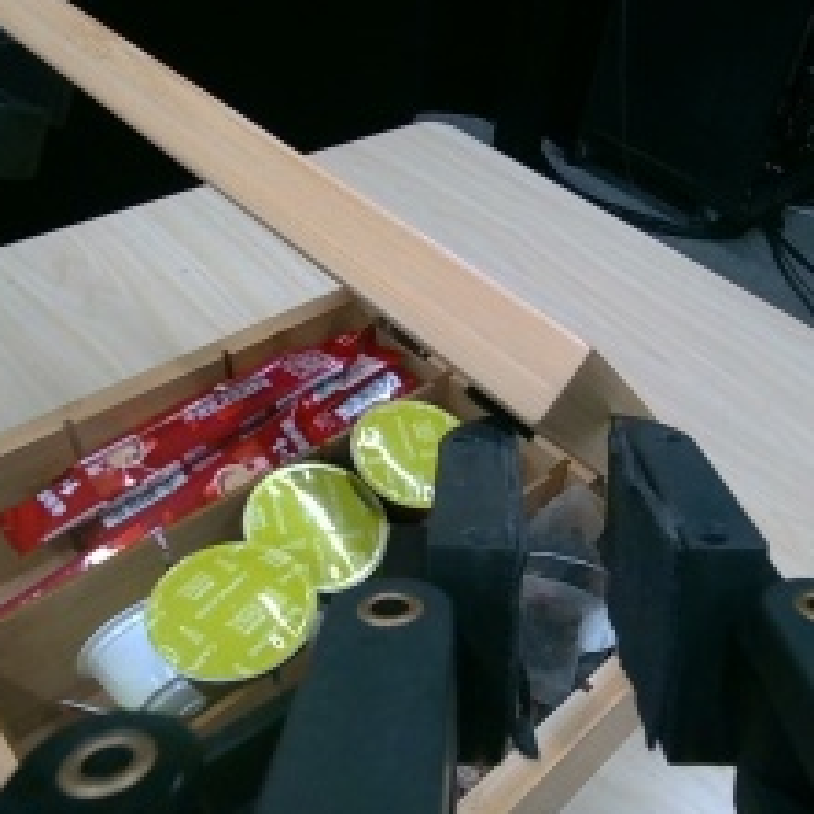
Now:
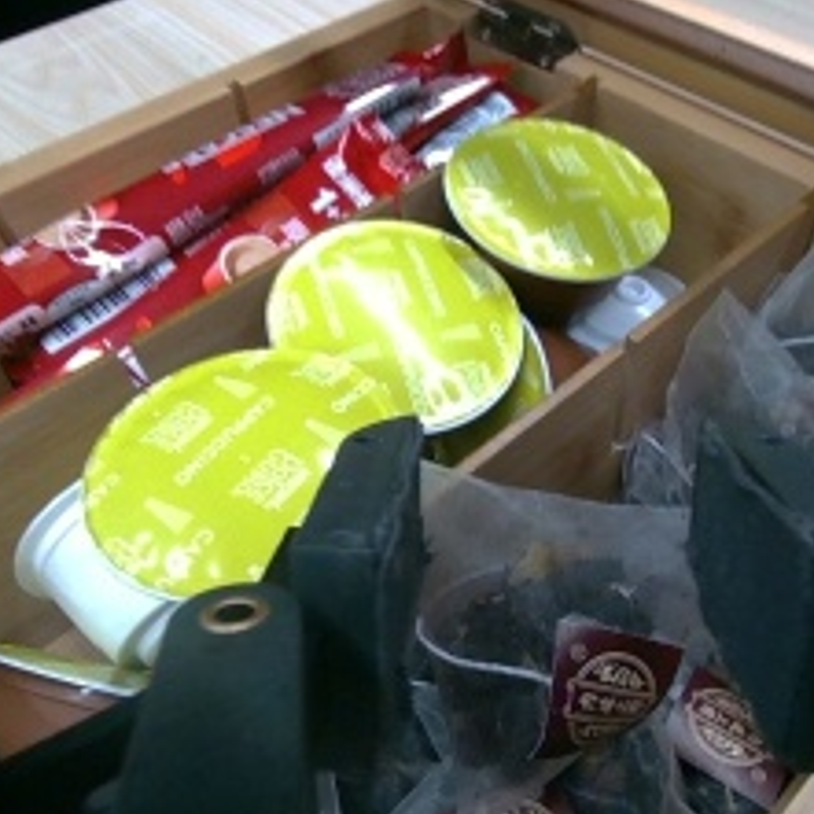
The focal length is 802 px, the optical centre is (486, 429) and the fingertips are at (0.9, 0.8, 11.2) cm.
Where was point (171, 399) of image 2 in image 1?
[191, 569]
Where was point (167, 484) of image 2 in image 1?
[191, 618]
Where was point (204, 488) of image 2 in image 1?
[211, 621]
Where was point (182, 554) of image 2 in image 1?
[200, 656]
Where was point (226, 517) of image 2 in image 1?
[223, 638]
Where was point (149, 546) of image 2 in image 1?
[182, 651]
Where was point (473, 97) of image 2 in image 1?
[374, 375]
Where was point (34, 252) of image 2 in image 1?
[107, 469]
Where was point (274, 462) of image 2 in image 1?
[247, 609]
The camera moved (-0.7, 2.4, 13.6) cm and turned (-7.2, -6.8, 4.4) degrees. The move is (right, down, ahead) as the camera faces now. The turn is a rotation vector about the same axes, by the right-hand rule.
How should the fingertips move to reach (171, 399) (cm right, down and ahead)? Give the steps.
In image 1: (191, 569)
Lens distortion: small
Corrected for the turn = (191, 569) rotated by (7.2, 6.8, -4.4) degrees = (306, 481)
Disparity in x = 306 − 171 = 135 px
Pixels from centre = 306 − 486 = -180 px
Depth = (focal length × move right − pixels from centre × move ahead) ÷ disparity = (802 × (-0.7) − (-180) × 13.6) ÷ 135 = (-561.4 − (-2448)) ÷ 135 = 1886.6 ÷ 135 = 14.0 cm
Right of the camera = (x − centre x) × depth ÷ focal length = (171 − 486) × 14.0 ÷ 802 = -5.5 cm
Down from the camera = (y − centre y) × depth ÷ focal length = (399 − 429) × 14.0 ÷ 802 = -0.5 cm
Offset = (right, down, depth) − fingertips = (-5.5, -0.5, 14.0) − (0.9, 0.8, 11.2) = (-6.4, -1.3, 2.8) cm
Would the fingertips close on that exact spot? no
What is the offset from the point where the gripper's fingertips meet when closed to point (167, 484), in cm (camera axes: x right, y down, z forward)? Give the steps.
In image 1: (191, 618)
Lens distortion: small
Corrected for the turn = (191, 618) rotated by (7.2, 6.8, -4.4) degrees = (311, 527)
Disparity in x = 311 − 167 = 144 px
Pixels from centre = 311 − 486 = -175 px
Depth = (focal length × move right − pixels from centre × move ahead) ÷ disparity = (802 × (-0.7) − (-175) × 13.6) ÷ 144 = (-561.4 − (-2380)) ÷ 144 = 1818.6 ÷ 144 = 12.6 cm
Right of the camera = (x − centre x) × depth ÷ focal length = (167 − 486) × 12.6 ÷ 802 = -5.0 cm
Down from the camera = (y − centre y) × depth ÷ focal length = (484 − 429) × 12.6 ÷ 802 = 0.9 cm
Offset = (right, down, depth) − fingertips = (-5.0, 0.9, 12.6) − (0.9, 0.8, 11.2) = (-5.9, 0.1, 1.4) cm
Would the fingertips close on that exact spot? no
